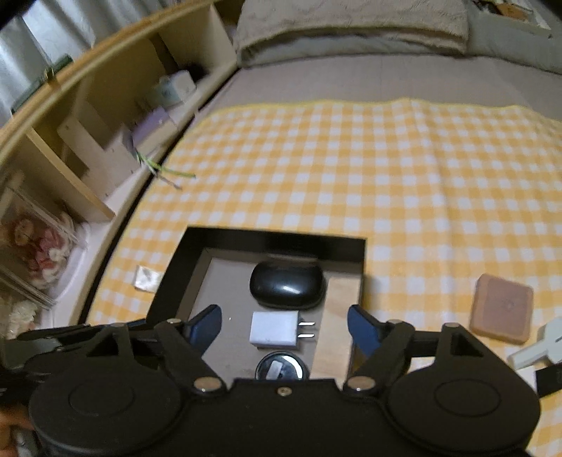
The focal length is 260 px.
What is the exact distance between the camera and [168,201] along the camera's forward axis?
41.5 centimetres

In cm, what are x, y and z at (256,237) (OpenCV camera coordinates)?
(-3.2, -0.7, 26.5)

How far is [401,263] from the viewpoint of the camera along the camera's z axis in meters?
0.269

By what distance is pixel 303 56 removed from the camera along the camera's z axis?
2.093ft

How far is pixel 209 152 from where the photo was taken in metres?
0.464

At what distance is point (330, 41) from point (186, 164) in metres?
0.549

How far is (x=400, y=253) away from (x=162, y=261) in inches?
12.40

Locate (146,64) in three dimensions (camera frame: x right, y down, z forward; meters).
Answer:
(-0.476, -0.604, 0.631)

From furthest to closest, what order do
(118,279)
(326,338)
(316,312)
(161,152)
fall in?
(161,152)
(118,279)
(316,312)
(326,338)

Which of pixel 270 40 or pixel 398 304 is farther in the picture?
pixel 270 40

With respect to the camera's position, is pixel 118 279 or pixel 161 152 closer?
pixel 118 279

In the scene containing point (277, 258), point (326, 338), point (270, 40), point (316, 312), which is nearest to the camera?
point (326, 338)

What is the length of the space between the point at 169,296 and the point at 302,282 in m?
0.143

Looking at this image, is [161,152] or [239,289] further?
[161,152]

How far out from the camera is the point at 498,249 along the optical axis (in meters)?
0.233

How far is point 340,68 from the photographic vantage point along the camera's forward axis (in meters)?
0.565

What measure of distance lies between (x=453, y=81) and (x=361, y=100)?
0.828 ft

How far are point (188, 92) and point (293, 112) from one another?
0.380 meters

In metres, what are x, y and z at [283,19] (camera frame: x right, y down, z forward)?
(-0.012, -0.626, 0.532)

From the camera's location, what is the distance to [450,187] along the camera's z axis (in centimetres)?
29.8

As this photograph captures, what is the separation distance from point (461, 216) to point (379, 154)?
15.8cm

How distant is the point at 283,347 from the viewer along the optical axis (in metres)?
0.233

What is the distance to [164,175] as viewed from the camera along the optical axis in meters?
0.461
